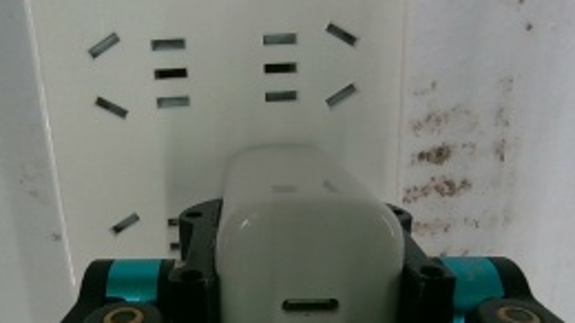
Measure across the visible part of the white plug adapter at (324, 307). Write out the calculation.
True size ≈ 2.8 cm
Edge pixels: (222, 307), (394, 307)
Apparent size = 394 - 222 = 172 px
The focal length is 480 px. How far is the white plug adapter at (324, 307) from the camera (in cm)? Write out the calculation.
Depth = focal length * true size / apparent size = 480 * 2.8 / 172 = 7.8 cm
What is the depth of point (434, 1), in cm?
13.5
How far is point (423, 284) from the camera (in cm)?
7.5
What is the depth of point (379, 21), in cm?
10.9
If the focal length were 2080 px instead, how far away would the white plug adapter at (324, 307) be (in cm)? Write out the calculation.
Depth = focal length * true size / apparent size = 2080 * 2.8 / 172 = 33.9 cm
